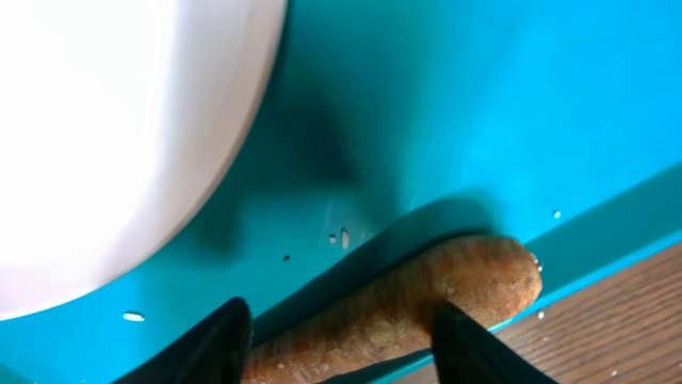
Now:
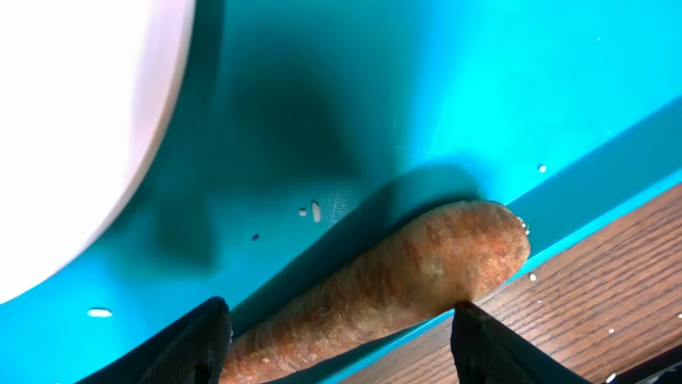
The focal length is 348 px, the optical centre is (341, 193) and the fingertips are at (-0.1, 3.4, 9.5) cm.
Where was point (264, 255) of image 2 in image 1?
[290, 271]
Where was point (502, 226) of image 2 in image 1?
[513, 256]
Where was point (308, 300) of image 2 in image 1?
[327, 312]
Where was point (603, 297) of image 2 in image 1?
[608, 339]
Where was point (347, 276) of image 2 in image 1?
[366, 291]
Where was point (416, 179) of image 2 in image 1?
[434, 212]
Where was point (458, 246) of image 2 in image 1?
[470, 269]
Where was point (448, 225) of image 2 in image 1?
[462, 251]
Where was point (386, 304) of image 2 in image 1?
[398, 318]
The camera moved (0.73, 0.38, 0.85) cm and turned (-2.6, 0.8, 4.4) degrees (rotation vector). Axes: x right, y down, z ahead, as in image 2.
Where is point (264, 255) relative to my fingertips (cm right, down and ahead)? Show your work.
Match in image 1: (290, 271)
Lens distortion: small
With the camera's turn undone = (290, 271) rotated by (2.6, -0.8, -4.4) degrees = (291, 259)
Parallax in x = 291 − 264 = 27 px
Pixels from centre = 291 − 341 = -50 px
Depth = (focal length × move right − pixels from centre × move ahead) ÷ parallax = (348 × 0.73 − (-50) × 0.85) ÷ 27 = (254.04 − (-42.5)) ÷ 27 = 296.54 ÷ 27 = 11.0 cm
Right of the camera = (x − centre x) × depth ÷ focal length = (264 − 341) × 11.0 ÷ 348 = -2.4 cm
Down from the camera = (y − centre y) × depth ÷ focal length = (255 − 193) × 11.0 ÷ 348 = 2.0 cm
Offset = (right, down, depth) − fingertips = (-2.4, 2.0, 11.0) − (-0.1, 3.4, 9.5) = (-2.3, -1.4, 1.5) cm
If I closed now, would that point be between the fingertips? no
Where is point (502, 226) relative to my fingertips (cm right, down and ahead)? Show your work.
Match in image 1: (513, 256)
Lens distortion: small
With the camera's turn undone = (513, 256) rotated by (2.6, -0.8, -4.4) degrees = (510, 226)
Parallax in x = 510 − 502 = 8 px, too small to triangulate
Estimated depth ≈ 9.1 cm
Right of the camera = (x − centre x) × depth ÷ focal length = (502 − 341) × 9.1 ÷ 348 = 4.2 cm
Down from the camera = (y − centre y) × depth ÷ focal length = (226 − 193) × 9.1 ÷ 348 = 0.9 cm
Offset = (right, down, depth) − fingertips = (4.2, 0.9, 9.1) − (-0.1, 3.4, 9.5) = (4.3, -2.5, -0.4) cm
If I closed now, would that point be between the fingertips? no
